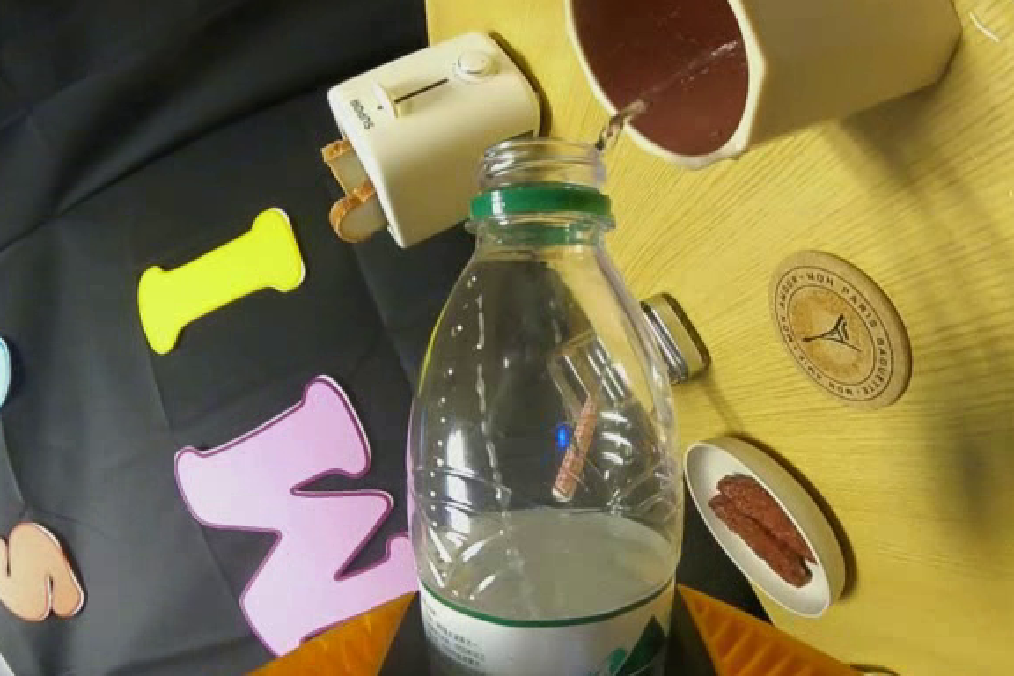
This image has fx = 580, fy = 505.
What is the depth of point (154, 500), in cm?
62.8
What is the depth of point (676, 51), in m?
0.147
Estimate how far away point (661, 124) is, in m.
0.153
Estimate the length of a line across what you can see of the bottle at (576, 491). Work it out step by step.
Physical size: about 5.5 cm
Edge pixels: (407, 491), (682, 491)
Size in pixels = 682 - 407 = 275 px
